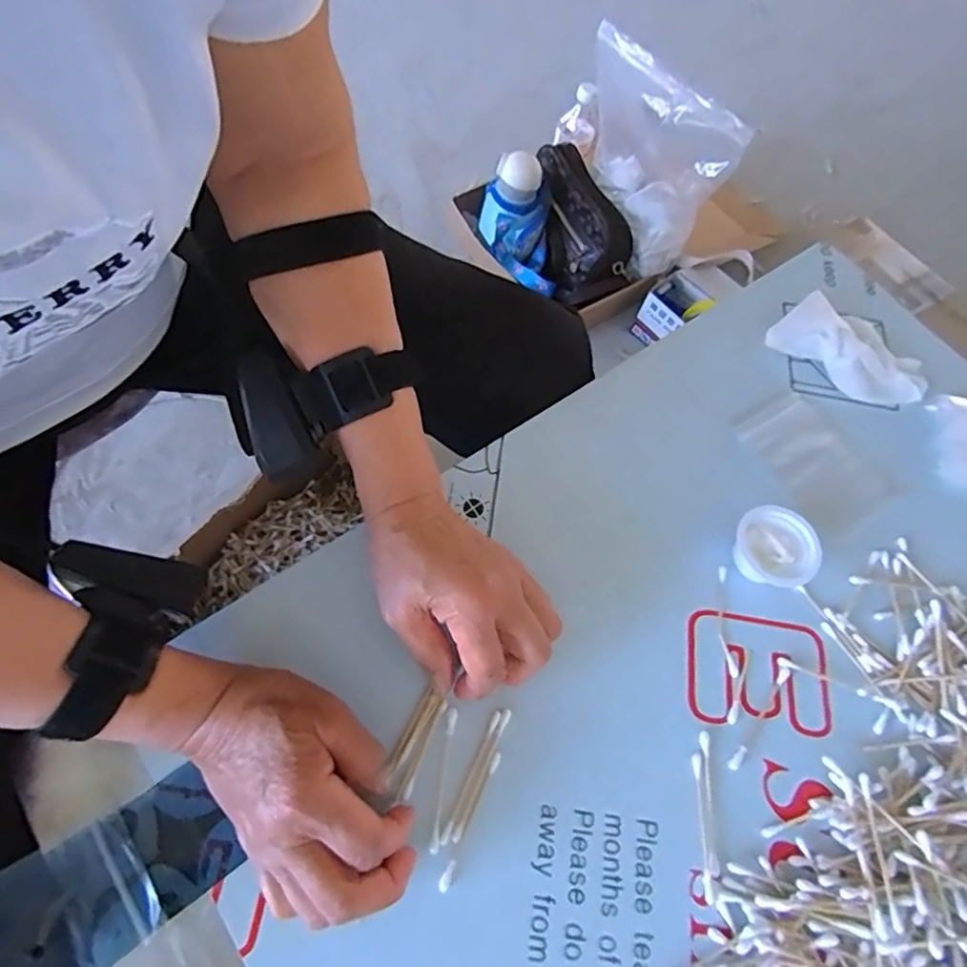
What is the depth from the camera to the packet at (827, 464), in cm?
44.8
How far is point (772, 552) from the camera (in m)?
0.384
